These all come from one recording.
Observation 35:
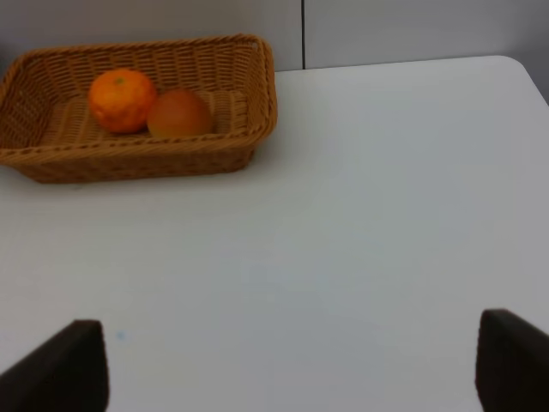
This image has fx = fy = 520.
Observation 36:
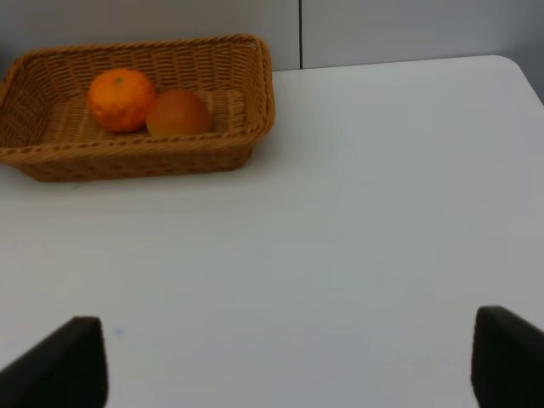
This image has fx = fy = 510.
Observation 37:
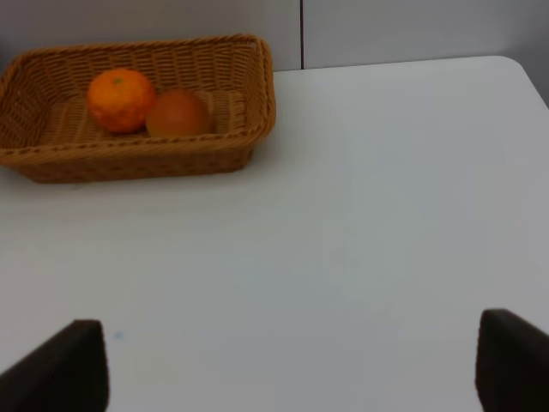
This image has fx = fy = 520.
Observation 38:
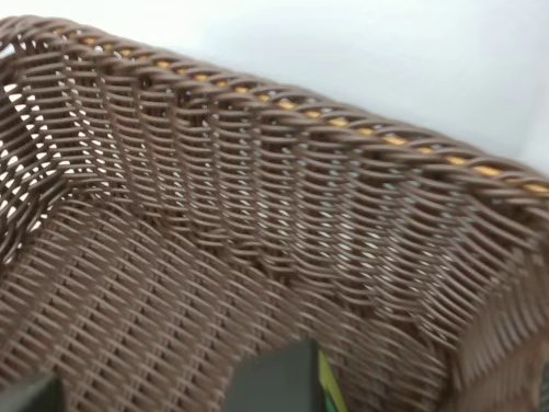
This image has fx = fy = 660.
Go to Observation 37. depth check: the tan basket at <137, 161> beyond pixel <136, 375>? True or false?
true
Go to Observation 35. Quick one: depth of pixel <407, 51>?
I'd say 66 centimeters.
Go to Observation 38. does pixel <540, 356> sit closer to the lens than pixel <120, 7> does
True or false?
true
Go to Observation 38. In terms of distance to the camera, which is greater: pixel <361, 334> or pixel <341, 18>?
That would be pixel <361, 334>.
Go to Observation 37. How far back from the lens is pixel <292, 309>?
Close to 43 centimeters.
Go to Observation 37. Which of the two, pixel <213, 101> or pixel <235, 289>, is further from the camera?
Pixel <213, 101>.
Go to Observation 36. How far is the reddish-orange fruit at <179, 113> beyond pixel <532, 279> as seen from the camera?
Roughly 9 centimeters.
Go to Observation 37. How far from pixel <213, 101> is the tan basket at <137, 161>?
Around 15 centimeters, point to point.
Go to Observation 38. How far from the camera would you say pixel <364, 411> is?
Somewhere near 30 centimeters.
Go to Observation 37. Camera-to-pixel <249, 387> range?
I'd estimate 39 centimeters.
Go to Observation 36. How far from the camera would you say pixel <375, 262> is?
Pixel <375, 262> sits about 46 centimeters away.
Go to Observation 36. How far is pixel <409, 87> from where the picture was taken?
It's 64 centimeters away.
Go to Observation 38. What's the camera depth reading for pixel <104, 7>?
Its depth is about 37 centimeters.
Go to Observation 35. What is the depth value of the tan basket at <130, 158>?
It's roughly 51 centimeters from the lens.
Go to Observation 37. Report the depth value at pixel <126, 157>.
49 centimeters from the camera.
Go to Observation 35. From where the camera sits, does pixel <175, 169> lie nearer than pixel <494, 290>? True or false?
false
